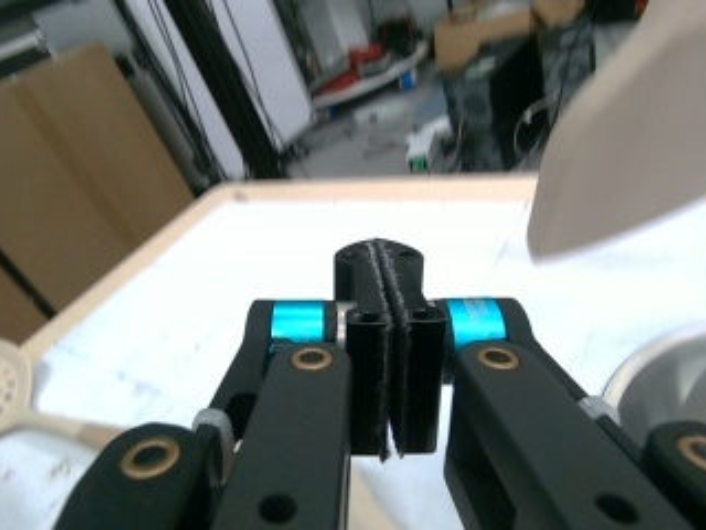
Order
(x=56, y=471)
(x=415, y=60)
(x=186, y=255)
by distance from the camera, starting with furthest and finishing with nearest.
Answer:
1. (x=415, y=60)
2. (x=186, y=255)
3. (x=56, y=471)

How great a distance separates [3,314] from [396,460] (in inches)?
73.10

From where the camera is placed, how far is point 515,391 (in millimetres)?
63

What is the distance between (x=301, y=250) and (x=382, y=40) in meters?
2.767

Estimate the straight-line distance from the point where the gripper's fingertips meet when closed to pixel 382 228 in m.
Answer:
0.316

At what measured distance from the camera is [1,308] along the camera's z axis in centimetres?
160.1

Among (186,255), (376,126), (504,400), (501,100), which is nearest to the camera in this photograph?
(504,400)

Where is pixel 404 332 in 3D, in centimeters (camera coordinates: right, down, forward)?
(0.8, 1.1, 8.0)

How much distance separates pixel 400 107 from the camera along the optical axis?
251.5 cm

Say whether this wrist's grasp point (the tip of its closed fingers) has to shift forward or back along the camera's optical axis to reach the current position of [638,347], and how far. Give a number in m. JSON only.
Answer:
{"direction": "forward", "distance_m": 0.135}

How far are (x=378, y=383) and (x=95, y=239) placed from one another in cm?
194.8

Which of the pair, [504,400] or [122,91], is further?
[122,91]

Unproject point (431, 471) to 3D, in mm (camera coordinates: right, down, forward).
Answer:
(37, 99, 232)

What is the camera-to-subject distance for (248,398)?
73 mm

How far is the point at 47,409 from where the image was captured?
1.261 feet

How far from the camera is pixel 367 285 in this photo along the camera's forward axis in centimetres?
9.1

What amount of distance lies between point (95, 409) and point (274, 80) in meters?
2.216

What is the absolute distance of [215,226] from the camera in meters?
0.560

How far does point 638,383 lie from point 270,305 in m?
0.208

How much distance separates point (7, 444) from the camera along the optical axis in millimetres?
364

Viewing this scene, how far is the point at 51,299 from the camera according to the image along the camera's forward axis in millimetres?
1698

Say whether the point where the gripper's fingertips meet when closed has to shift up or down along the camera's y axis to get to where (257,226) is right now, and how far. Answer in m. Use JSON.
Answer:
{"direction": "up", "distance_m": 0.051}

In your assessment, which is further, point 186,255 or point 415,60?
point 415,60

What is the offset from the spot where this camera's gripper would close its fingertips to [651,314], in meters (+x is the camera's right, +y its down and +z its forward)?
(0.155, 0.018, 0.149)

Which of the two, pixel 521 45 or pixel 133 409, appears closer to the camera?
pixel 133 409

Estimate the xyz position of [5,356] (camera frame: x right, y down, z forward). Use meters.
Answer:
(-0.320, 0.084, 0.419)

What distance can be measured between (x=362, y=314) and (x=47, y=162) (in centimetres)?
191.2
